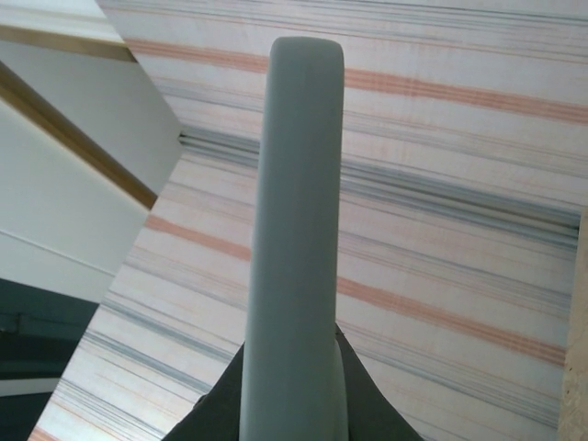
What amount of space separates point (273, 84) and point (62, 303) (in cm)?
286.8

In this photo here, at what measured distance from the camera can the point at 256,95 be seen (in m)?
0.74

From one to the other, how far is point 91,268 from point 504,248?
2481 mm

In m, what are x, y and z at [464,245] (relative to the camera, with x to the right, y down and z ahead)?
(0.367, 0.058, 0.766)

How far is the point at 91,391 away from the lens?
2.588 feet

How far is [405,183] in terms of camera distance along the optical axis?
81.6 cm

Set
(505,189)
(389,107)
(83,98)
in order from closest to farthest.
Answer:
1. (389,107)
2. (505,189)
3. (83,98)

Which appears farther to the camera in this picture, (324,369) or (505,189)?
(505,189)

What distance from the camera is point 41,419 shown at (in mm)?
785

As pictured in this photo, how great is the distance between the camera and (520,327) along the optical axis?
687mm

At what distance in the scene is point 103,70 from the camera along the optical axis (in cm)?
182.1

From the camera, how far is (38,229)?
2045 mm

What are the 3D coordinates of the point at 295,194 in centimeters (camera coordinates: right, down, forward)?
(0.1, -0.4, 6.7)

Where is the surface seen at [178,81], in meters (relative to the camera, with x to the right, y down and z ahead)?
(-0.251, -0.303, 0.798)

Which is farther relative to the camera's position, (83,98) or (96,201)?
(96,201)

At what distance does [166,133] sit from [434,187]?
186.5cm

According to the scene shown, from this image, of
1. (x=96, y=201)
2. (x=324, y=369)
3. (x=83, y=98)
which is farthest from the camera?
(x=96, y=201)

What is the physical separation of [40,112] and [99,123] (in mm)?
274

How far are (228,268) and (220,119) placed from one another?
1.187 ft

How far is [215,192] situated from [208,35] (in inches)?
15.60

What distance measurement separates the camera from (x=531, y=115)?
0.54 meters

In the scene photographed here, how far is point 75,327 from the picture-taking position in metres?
2.51

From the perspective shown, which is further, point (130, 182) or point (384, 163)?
point (130, 182)
